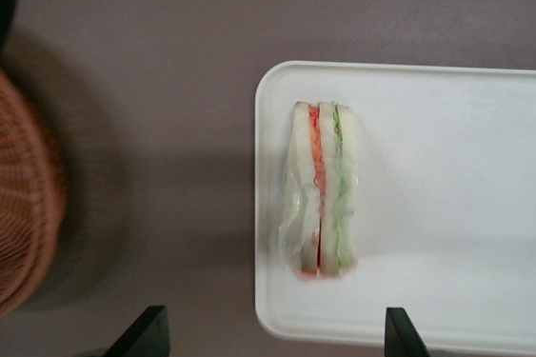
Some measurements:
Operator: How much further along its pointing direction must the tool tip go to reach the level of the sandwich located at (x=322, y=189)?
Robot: 4.6 in
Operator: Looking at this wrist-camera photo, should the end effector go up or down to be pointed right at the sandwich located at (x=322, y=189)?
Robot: up
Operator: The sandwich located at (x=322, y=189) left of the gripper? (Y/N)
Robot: N
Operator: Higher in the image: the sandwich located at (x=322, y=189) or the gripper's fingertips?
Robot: the sandwich located at (x=322, y=189)
